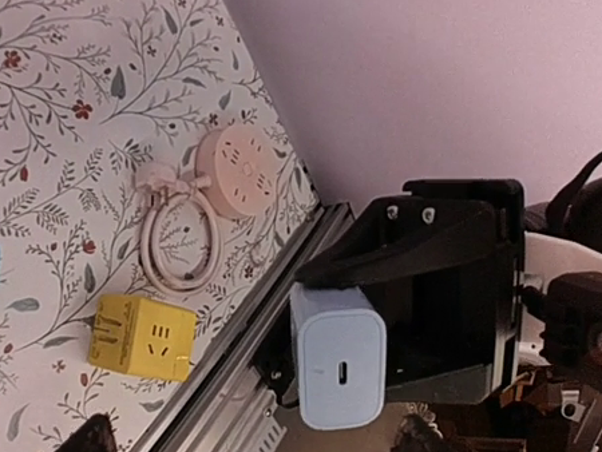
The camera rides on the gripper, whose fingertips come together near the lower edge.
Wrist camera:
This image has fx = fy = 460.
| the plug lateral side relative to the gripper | right |
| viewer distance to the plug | 0.133 m |
